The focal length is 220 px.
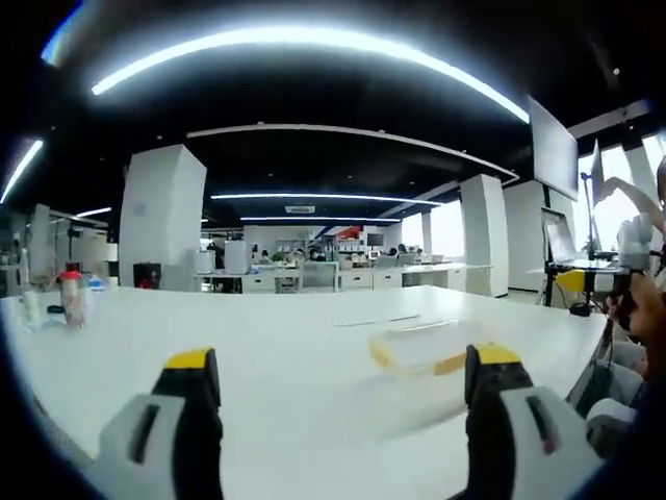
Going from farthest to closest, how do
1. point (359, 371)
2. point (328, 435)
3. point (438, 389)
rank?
1. point (359, 371)
2. point (438, 389)
3. point (328, 435)

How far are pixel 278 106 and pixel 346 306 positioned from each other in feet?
8.45

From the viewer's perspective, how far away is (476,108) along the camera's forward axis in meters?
2.12

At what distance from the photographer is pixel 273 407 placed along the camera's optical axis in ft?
0.79

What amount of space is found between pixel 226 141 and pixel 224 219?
3091 mm

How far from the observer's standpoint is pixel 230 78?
1.61 metres

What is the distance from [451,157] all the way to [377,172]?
62.79 inches

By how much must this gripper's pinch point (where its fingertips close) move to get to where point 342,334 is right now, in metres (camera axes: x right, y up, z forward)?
(0.015, -0.181, 0.447)

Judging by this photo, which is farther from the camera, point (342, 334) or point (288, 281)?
point (288, 281)

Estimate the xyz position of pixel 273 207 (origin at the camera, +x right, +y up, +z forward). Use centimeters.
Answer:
(-175.2, 112.9, 568.0)

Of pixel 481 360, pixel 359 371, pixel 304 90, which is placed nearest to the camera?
pixel 481 360

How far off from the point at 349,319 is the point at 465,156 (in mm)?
4017

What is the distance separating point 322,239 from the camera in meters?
5.93

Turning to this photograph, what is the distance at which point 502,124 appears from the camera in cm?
229.0

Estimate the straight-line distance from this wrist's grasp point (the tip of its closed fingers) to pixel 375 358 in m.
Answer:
0.22

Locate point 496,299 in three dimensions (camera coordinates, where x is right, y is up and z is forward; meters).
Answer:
(0.700, -0.219, 0.774)

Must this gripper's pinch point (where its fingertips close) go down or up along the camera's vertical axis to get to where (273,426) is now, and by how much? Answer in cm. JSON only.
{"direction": "down", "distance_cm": 17.0}

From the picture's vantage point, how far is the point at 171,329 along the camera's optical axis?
1.599ft

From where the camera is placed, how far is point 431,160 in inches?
149.48

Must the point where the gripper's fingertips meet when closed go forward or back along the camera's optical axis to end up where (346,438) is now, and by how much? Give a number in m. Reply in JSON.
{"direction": "forward", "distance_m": 0.062}

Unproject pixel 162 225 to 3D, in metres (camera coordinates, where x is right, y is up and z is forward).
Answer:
(-2.286, 0.317, 2.189)

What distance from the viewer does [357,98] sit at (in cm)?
223.9

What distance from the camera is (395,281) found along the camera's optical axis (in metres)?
2.76

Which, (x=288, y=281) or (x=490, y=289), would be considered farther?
(x=490, y=289)

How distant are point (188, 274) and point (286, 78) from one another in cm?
217.3

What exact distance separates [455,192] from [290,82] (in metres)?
5.08

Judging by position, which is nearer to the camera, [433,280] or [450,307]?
[450,307]
